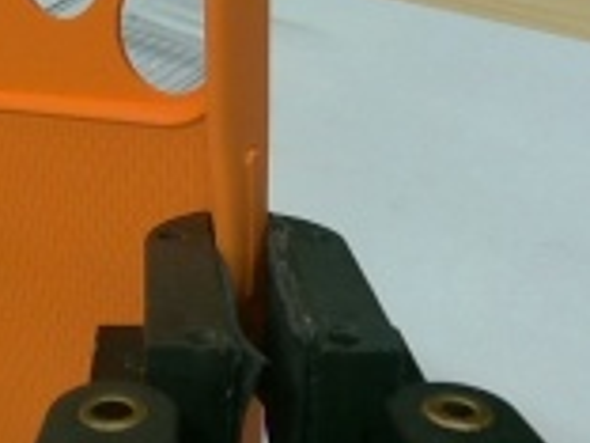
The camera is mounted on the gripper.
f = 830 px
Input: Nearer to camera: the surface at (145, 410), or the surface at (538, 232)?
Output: surface at (145, 410)
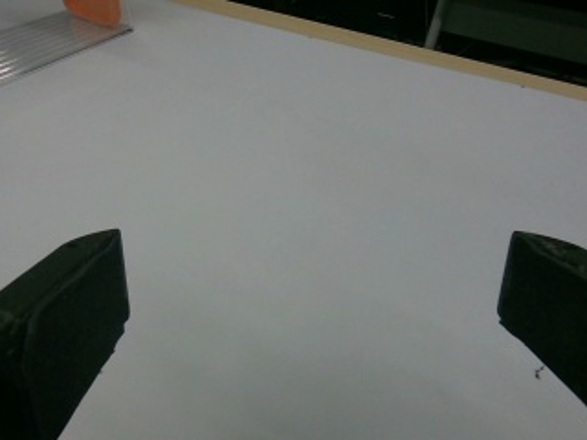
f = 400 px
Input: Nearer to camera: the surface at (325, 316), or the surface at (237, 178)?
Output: surface at (325, 316)
